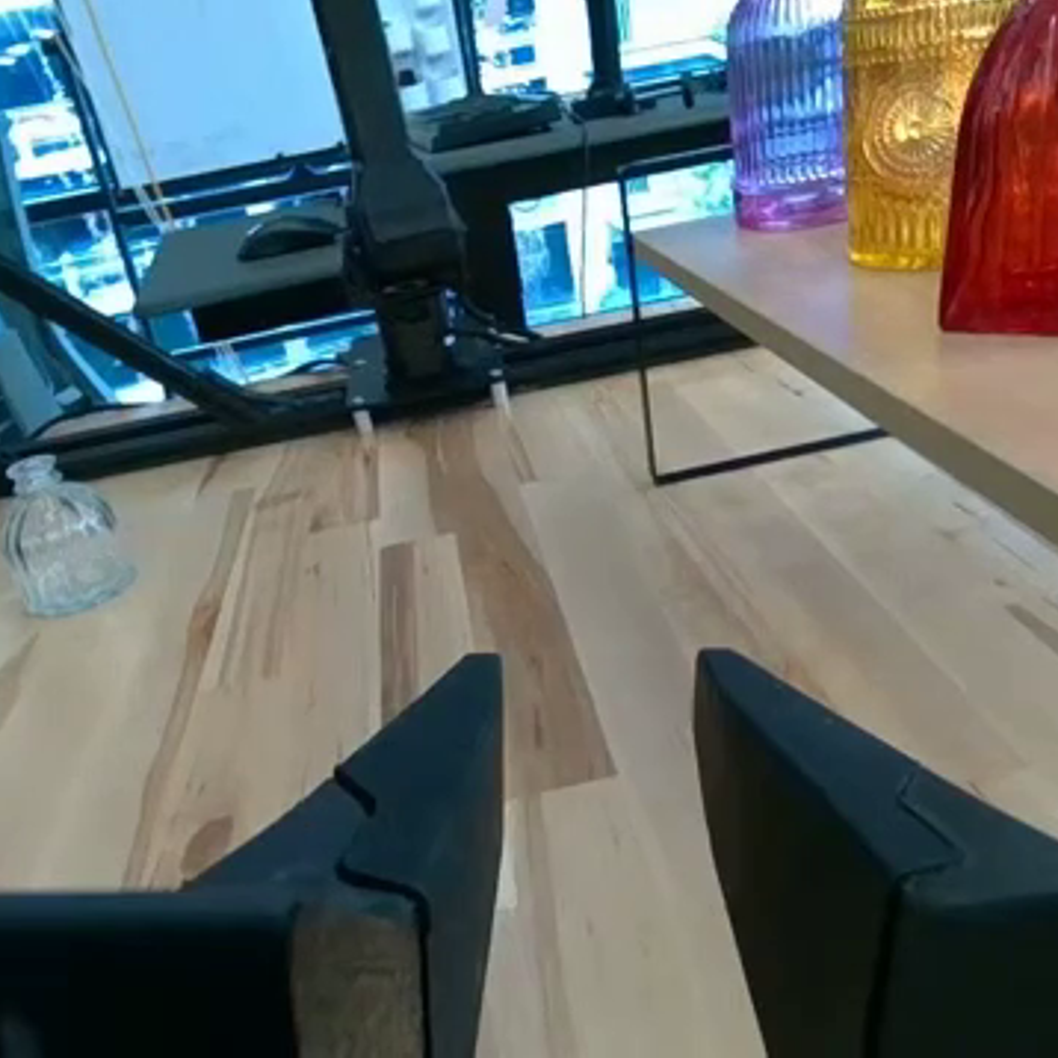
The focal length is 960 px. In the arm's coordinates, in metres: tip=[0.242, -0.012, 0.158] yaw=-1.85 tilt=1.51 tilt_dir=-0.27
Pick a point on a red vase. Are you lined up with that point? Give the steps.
Red vase: pixel (1056, 270)
Where the gripper would land if it went straight down: below the image
Gap right in the image ≈ 0.138 m
Gap up in the image ≈ 0.174 m
Image right, in the arm's axes = (cos(yaw), sin(yaw)) = (cos(-1.85), sin(-1.85)) = (-0.276, -0.961)
Image up, in the arm's axes = (-sin(yaw), cos(yaw)) = (0.961, -0.276)
Move = gap right · image right + gap up · image up = 0.138 · (-0.276, -0.961) + 0.174 · (0.961, -0.276) = (0.129, -0.181) m
Target = tip + move = (0.242, -0.012) + (0.129, -0.181) = (0.371, -0.193) m
Distance to move = √(0.129² + (-0.181)²) = 0.222 m
Lined up (within 0.02 m)? 0.222 ≥ 0.02, so no
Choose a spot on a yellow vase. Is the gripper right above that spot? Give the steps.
Yellow vase: pixel (896, 128)
Where the gripper would land if it went straight down: below the image
Gap right in the image ≈ 0.133 m
Gap up in the image ≈ 0.279 m
Image right, in the arm's axes = (cos(yaw), sin(yaw)) = (cos(-1.85), sin(-1.85)) = (-0.276, -0.961)
Image up, in the arm's axes = (-sin(yaw), cos(yaw)) = (0.961, -0.276)
Move = gap right · image right + gap up · image up = 0.133 · (-0.276, -0.961) + 0.279 · (0.961, -0.276) = (0.231, -0.205) m
Target = tip + move = (0.242, -0.012) + (0.231, -0.205) = (0.473, -0.217) m
Distance to move = √(0.231² + (-0.205)²) = 0.309 m
Lined up (within 0.02 m)? 0.309 ≥ 0.02, so no
